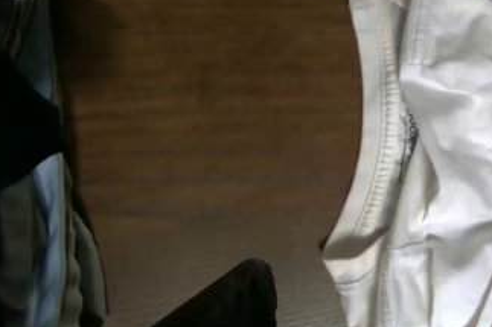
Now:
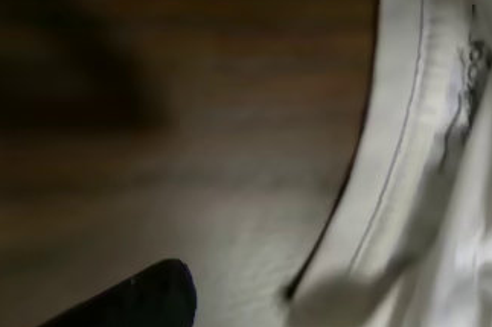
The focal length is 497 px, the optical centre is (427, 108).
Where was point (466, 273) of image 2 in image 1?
[417, 237]
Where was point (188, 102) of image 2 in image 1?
[278, 143]
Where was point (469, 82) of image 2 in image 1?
[411, 134]
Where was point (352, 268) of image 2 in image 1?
[355, 232]
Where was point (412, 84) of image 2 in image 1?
[380, 135]
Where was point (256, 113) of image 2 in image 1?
[307, 149]
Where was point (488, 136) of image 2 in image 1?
[420, 161]
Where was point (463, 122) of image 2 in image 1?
[408, 155]
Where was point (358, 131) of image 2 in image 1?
[355, 159]
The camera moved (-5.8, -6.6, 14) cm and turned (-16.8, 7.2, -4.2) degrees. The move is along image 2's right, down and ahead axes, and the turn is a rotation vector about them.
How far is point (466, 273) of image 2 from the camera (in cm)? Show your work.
In image 1: (417, 237)
Lens distortion: small
Corrected for the turn = (417, 237) rotated by (16.8, -7.2, 4.2) degrees = (351, 86)
Shift in y = 86 − 273 = -187 px
Pixels from centre = 86 − 108 = -22 px
Depth = (focal length × move down − pixels from centre × move ahead) ÷ shift = (497 × (-6.6) − (-22) × 14) ÷ (-187) = (-3280.2 − (-308)) ÷ (-187) = -2972.2 ÷ (-187) = 15.9 cm
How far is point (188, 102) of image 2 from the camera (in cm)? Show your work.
In image 1: (278, 143)
Lens distortion: small
Corrected for the turn = (278, 143) rotated by (16.8, -7.2, 4.2) degrees = (205, -21)
Shift in y = -21 − 102 = -123 px
Pixels from centre = -21 − 108 = -129 px
Depth = (focal length × move down − pixels from centre × move ahead) ÷ shift = (497 × (-6.6) − (-129) × 14) ÷ (-123) = (-3280.2 − (-1806)) ÷ (-123) = -1474.2 ÷ (-123) = 12.0 cm
